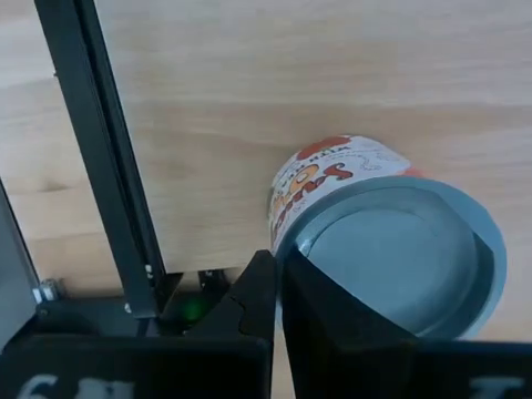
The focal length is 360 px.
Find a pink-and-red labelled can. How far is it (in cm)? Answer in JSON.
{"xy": [397, 234], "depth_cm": 11.7}
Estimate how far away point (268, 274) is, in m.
0.085
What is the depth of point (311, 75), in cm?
13.6
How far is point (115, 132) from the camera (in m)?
0.129
